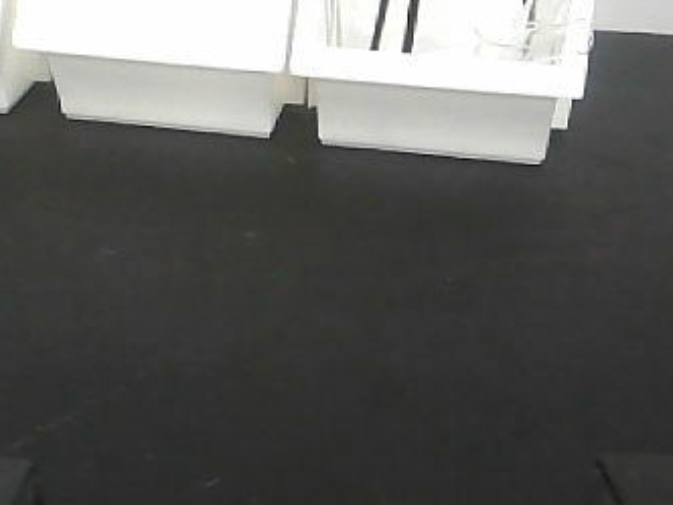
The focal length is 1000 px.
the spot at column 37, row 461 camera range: 0.371m
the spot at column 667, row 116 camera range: 0.614m
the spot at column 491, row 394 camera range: 0.406m
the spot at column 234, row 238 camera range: 0.495m
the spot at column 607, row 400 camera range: 0.405m
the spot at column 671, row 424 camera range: 0.395m
